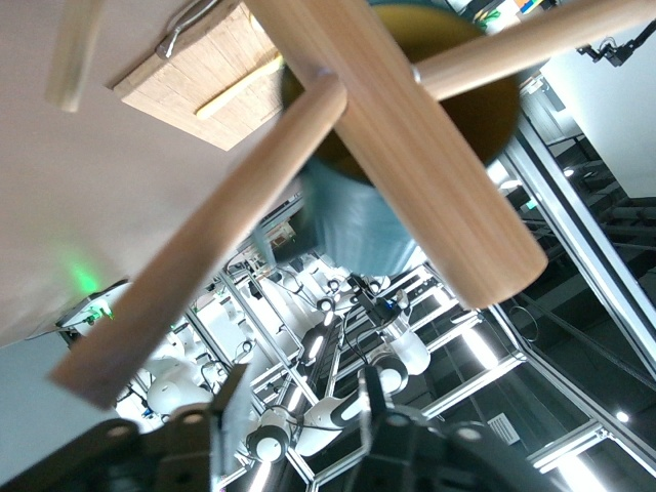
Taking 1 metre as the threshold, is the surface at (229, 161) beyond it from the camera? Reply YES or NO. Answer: NO
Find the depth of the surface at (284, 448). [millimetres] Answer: about 1137 millimetres
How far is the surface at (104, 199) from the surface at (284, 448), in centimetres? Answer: about 86 centimetres
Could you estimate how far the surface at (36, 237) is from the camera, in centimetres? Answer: about 58 centimetres
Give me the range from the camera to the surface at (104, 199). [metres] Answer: about 0.61 metres
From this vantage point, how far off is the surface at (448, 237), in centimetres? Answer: about 9 centimetres
